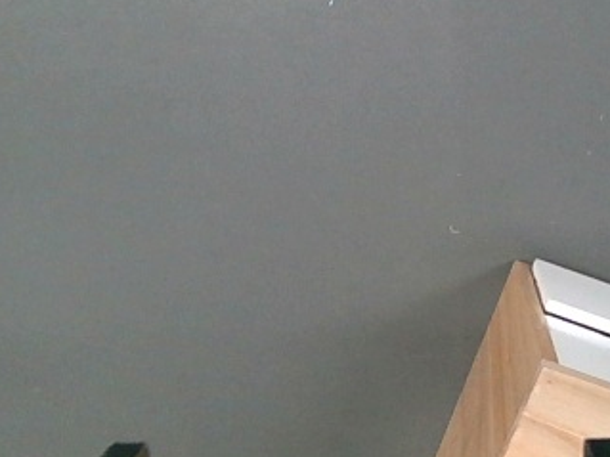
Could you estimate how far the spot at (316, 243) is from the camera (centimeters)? Estimated at 62.1 cm.
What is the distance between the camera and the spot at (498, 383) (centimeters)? Around 49.0 cm.
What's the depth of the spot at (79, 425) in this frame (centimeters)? The depth is 70.7 cm.
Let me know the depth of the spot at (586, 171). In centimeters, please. 56.1 cm.
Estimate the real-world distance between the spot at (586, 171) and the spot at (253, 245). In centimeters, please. Approximately 27.9 cm.
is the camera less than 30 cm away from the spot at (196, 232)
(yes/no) no
